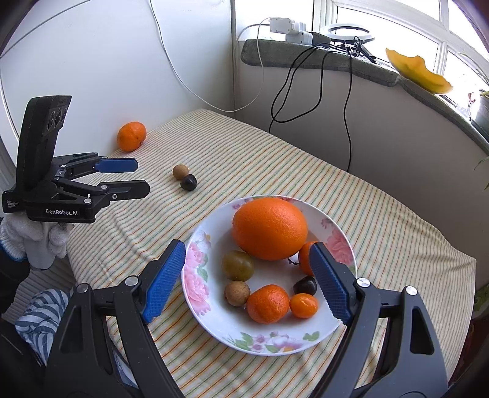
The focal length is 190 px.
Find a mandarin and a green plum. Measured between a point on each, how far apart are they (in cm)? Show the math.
Mandarin: at (131, 135), depth ~ 33.3 cm
Green plum: at (237, 265), depth ~ 17.3 cm
Difference in the image plane ~ 30.2 cm
Depth difference = 33.3 - 17.3 = 16.0 cm
Straight-line distance = sqrt(difference in the image plane**2 + depth difference**2) = sqrt(30.2**2 + 16.0**2) = 34.2 cm
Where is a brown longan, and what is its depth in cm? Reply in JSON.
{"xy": [237, 292], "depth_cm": 15.4}
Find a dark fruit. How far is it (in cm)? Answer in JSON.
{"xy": [304, 286], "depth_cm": 16.3}
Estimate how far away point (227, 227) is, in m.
0.21
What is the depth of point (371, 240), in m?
0.21
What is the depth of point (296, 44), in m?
0.34
